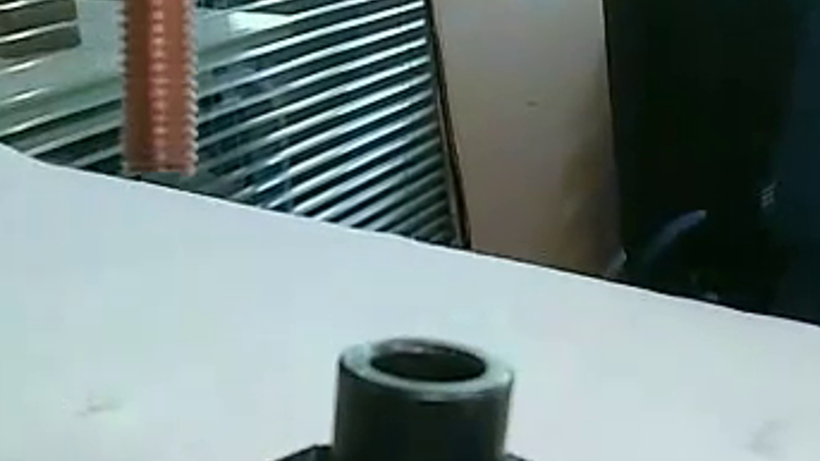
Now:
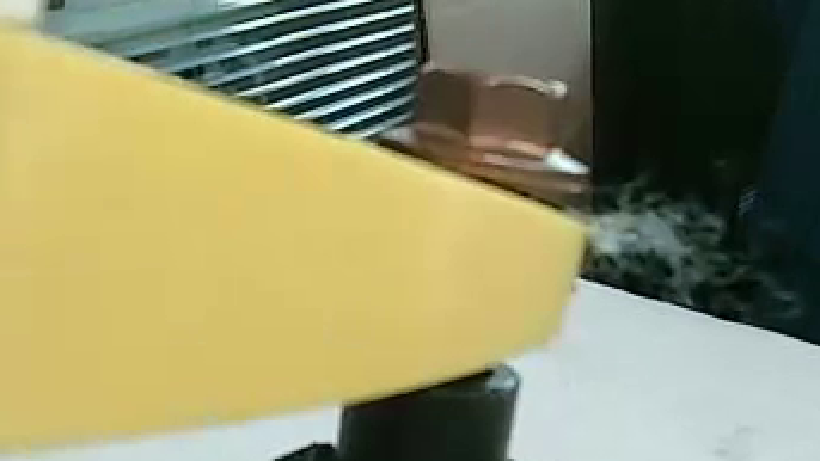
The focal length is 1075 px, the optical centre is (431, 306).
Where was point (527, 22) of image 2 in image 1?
[539, 28]
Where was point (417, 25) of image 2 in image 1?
[429, 38]
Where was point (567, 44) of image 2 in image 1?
[581, 46]
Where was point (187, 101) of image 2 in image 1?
moved
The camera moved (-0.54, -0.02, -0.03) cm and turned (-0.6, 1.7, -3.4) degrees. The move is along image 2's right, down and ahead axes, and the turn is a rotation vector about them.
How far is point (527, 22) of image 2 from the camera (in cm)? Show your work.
Same point in image 1: (539, 28)
Lens distortion: small
Without the rotation = (539, 28) rotated by (0.6, -1.7, 3.4) degrees = (524, 23)
Shift in x = 524 - 527 = -3 px, too small to triangulate
Depth by eye ≈ 181.5 cm
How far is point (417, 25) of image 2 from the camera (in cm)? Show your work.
Same point in image 1: (429, 38)
Lens distortion: small
Without the rotation = (429, 38) rotated by (0.6, -1.7, 3.4) degrees = (413, 25)
Shift in x = 413 - 417 = -4 px, too small to triangulate
Depth by eye ≈ 155.3 cm
